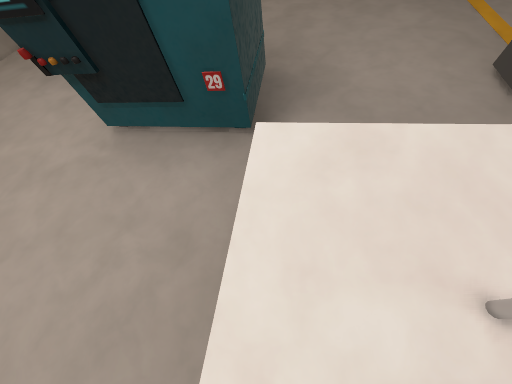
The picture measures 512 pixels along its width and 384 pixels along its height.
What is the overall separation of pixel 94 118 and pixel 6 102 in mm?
1431

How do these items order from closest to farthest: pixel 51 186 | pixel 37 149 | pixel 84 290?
pixel 84 290 → pixel 51 186 → pixel 37 149

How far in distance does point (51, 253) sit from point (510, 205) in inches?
82.32

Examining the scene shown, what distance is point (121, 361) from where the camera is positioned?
1015 millimetres

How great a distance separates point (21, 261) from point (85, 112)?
1.54m

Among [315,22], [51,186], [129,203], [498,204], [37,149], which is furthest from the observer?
[315,22]

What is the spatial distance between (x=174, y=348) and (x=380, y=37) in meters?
3.24

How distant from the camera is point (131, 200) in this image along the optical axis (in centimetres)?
151.7

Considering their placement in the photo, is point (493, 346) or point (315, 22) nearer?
point (493, 346)

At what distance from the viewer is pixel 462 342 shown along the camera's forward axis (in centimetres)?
31.4

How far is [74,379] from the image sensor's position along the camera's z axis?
999 millimetres

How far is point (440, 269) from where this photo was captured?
1.203ft

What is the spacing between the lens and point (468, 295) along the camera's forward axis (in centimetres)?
34.3

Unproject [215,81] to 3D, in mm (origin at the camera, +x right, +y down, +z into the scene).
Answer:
(-267, -728, 1388)

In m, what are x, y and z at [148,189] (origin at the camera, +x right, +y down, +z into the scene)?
(-0.791, -0.018, 1.552)

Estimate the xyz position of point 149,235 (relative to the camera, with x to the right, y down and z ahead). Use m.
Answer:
(-0.683, 0.279, 1.353)

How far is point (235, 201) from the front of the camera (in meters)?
1.41

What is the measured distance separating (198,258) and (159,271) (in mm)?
234

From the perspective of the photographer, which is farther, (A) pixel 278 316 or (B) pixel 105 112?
(B) pixel 105 112

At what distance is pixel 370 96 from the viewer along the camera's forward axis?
70.89 inches

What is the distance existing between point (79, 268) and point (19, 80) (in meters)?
3.17

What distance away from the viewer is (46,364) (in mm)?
1045

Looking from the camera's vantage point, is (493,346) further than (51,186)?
No
